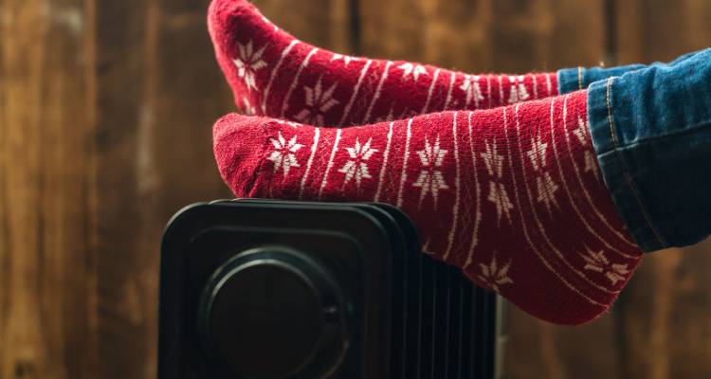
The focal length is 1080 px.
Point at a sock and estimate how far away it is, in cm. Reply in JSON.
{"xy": [464, 193], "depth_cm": 60.1}
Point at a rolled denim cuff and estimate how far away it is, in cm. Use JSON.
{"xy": [618, 169], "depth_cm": 57.7}
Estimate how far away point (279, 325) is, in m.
0.51
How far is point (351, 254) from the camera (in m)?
0.51
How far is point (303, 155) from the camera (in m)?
0.60
